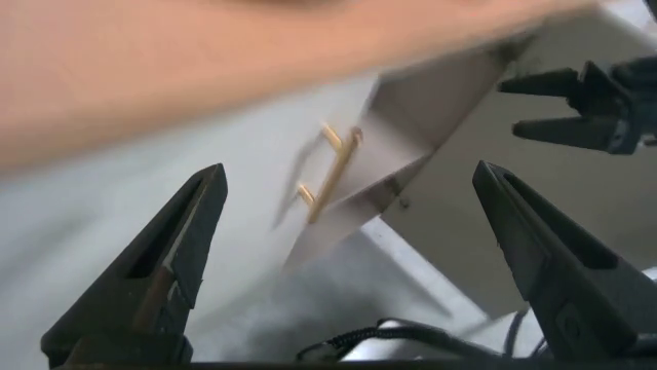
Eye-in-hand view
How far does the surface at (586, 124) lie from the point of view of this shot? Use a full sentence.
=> The range from the camera to the surface at (586, 124) is 31.3 centimetres.
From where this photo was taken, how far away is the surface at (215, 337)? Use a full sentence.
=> The image puts the surface at (215, 337) at a depth of 71.3 centimetres.
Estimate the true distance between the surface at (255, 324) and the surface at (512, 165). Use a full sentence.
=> The surface at (512, 165) lies at a distance from the surface at (255, 324) of about 63.1 centimetres.
